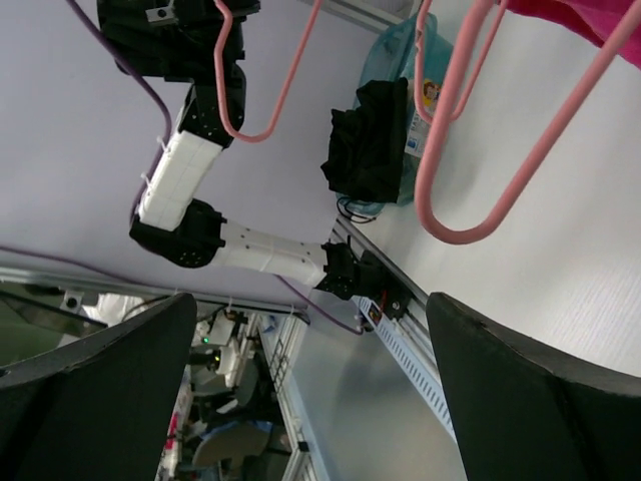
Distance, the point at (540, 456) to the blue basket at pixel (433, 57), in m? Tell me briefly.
Around 0.689 m, point to point.
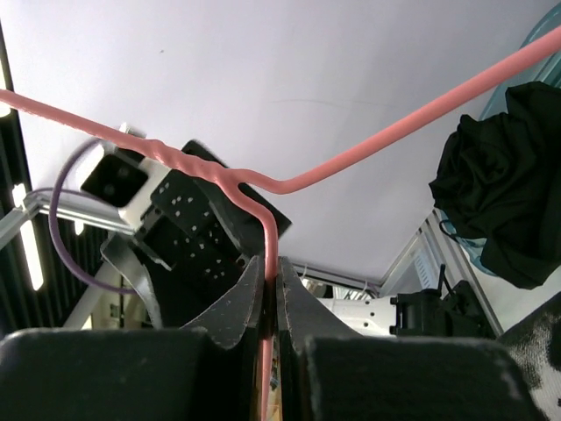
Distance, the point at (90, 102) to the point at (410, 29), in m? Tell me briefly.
Around 0.607 m, point to point.
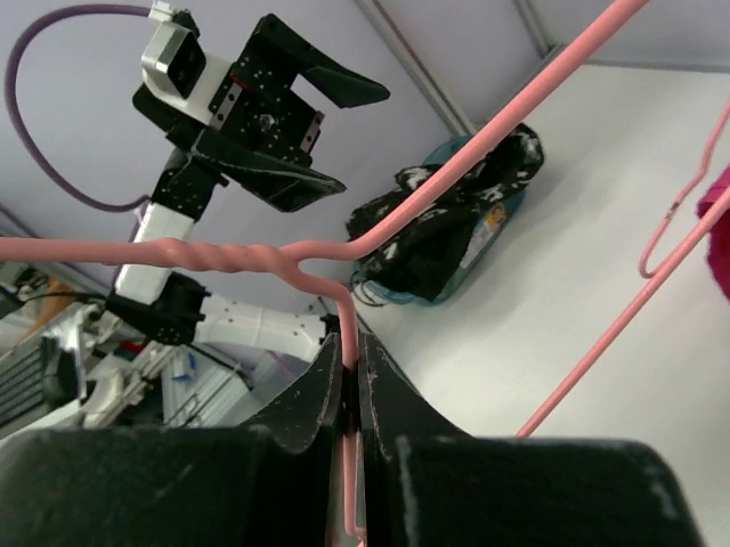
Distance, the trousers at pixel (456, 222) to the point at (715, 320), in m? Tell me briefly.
Around 0.365 m, point to point.
